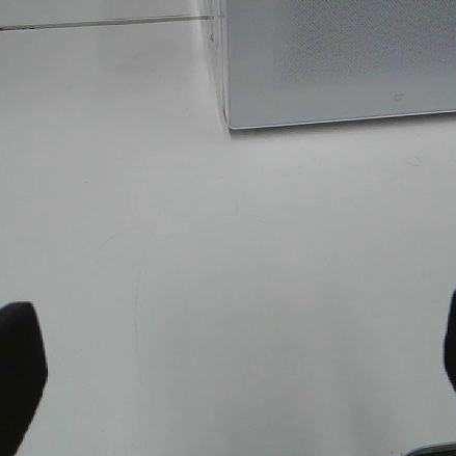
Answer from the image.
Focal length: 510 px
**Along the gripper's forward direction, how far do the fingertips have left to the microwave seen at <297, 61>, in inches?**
Approx. 15 inches

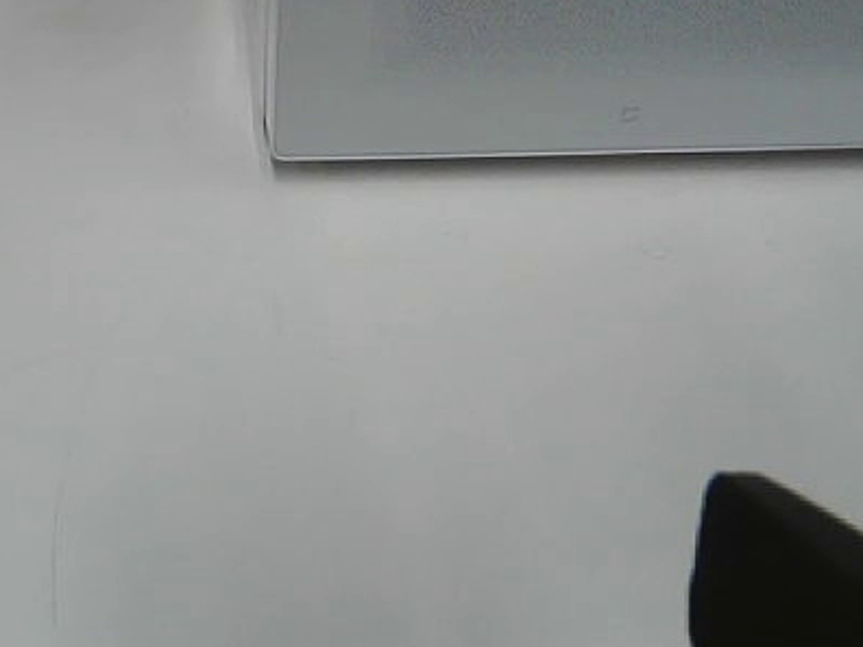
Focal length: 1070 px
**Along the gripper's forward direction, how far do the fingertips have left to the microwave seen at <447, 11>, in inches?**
Approx. 16 inches

